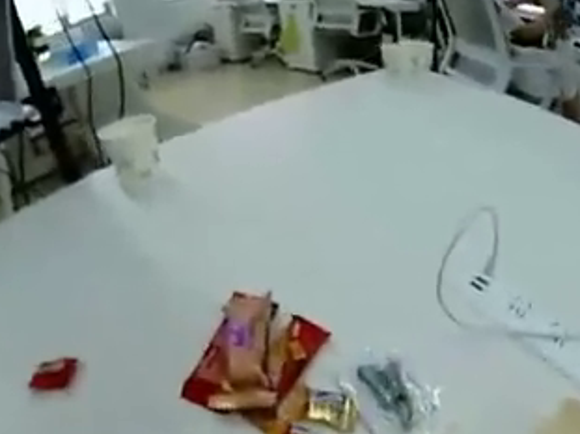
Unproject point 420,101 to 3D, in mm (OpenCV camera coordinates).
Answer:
(245, -214, 682)

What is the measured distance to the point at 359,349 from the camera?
265 millimetres

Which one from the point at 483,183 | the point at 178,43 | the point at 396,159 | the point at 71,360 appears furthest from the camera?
the point at 178,43

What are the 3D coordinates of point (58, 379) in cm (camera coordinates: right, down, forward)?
(-16.7, 11.8, 23.5)

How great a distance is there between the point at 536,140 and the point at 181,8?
4.683 meters

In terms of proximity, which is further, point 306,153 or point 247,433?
point 306,153

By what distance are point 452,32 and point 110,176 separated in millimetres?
1876

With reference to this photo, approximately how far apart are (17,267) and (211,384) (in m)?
0.295

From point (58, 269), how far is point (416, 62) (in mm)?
752

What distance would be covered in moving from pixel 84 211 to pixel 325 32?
137.40 inches

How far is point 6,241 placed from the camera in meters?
0.414

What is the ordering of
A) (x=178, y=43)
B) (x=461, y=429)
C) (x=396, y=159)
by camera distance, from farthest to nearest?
(x=178, y=43) → (x=396, y=159) → (x=461, y=429)

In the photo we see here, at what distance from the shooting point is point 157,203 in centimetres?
44.4

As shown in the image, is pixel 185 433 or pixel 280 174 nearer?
pixel 185 433

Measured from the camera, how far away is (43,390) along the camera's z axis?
0.237 metres

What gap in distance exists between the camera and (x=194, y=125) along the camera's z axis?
9.200 ft

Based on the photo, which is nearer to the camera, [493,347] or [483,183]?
[493,347]

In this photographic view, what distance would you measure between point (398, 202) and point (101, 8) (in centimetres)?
454.3

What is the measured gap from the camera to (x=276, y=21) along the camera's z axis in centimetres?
381.6

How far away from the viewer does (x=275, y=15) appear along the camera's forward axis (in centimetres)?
378.9

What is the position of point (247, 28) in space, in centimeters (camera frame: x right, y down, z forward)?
(-38.9, -213.9, 410.4)

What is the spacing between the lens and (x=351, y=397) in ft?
0.738

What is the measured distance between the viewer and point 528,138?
552 mm
